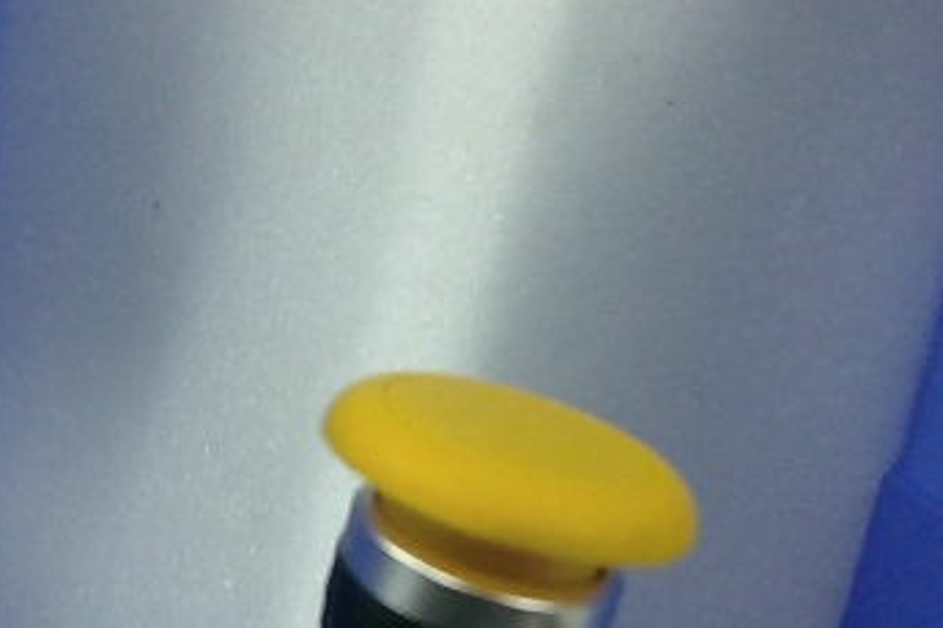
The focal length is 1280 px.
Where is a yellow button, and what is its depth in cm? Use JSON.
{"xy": [505, 489], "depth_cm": 13.0}
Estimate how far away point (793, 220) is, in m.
0.22
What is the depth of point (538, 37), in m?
0.22
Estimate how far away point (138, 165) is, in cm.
22.7
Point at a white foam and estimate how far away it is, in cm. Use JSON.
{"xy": [505, 1], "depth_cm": 22.1}
